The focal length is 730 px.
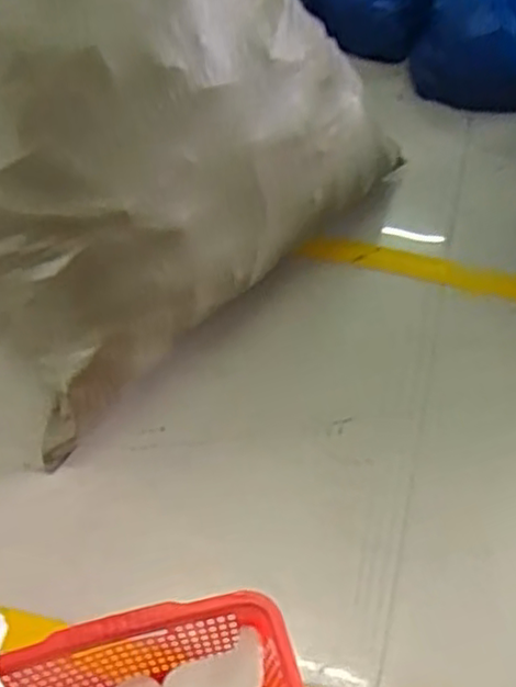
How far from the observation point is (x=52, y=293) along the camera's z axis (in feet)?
3.558

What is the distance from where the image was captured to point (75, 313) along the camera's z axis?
1.080 meters

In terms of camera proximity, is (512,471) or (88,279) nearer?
(88,279)

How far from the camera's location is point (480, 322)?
4.565 ft

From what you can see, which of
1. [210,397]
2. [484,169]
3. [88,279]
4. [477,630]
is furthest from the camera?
[484,169]

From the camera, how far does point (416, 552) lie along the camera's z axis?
3.882ft

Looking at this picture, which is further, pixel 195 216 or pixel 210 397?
pixel 210 397

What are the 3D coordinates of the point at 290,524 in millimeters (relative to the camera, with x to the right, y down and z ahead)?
(54, 303, 1212)

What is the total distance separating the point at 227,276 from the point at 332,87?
0.348 metres

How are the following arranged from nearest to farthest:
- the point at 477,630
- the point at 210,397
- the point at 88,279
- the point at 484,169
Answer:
1. the point at 88,279
2. the point at 477,630
3. the point at 210,397
4. the point at 484,169

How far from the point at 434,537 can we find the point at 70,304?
2.245 ft

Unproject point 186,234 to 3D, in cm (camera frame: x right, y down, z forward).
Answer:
(-10.2, -15.5, 106.2)

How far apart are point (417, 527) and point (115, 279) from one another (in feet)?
2.061

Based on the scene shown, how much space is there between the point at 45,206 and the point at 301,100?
41.7cm

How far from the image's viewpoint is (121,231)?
3.388 feet

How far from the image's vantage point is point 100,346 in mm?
1103

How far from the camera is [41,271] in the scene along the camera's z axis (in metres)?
1.072

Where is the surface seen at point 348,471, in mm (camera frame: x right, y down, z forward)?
(157, 221, 1250)

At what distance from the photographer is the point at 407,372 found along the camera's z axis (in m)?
1.333

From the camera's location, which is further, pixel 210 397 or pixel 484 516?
pixel 210 397

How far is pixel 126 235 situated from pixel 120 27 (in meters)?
0.300

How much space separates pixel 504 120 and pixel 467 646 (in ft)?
3.727

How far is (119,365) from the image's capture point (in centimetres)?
114.6
